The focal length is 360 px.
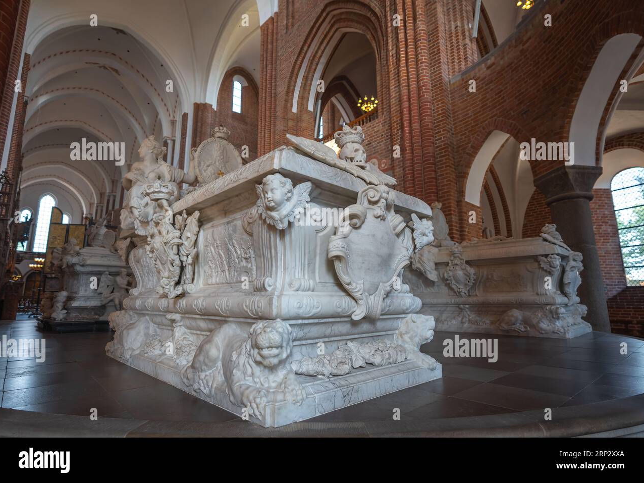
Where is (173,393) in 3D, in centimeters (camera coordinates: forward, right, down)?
(201, -82, 84)

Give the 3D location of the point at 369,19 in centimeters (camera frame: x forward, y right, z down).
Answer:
(931, 123, -571)

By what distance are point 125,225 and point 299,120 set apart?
816 cm

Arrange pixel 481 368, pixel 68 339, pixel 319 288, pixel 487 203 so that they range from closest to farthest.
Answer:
pixel 319 288 < pixel 481 368 < pixel 68 339 < pixel 487 203

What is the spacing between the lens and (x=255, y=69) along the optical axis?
54.9 feet

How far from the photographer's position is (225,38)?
1466 cm

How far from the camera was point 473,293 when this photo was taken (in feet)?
16.0

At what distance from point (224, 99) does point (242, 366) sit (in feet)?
53.4

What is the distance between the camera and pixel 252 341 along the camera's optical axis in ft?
5.25

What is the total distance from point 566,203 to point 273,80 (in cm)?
898

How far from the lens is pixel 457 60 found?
754 centimetres

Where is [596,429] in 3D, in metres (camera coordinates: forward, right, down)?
(1.32, 1.00, 0.69)

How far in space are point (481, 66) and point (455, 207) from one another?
8.97 feet

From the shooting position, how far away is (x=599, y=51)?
4.98 meters

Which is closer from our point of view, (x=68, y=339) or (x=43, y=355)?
(x=43, y=355)

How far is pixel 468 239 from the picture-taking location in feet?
22.9

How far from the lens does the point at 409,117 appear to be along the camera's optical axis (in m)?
7.49

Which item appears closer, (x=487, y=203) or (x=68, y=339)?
(x=68, y=339)

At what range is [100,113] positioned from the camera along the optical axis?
22.0 meters

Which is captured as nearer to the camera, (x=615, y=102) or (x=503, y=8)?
(x=615, y=102)

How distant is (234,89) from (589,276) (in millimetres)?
15584

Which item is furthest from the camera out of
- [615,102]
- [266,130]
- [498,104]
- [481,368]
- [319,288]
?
[266,130]

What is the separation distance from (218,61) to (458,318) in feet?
47.5
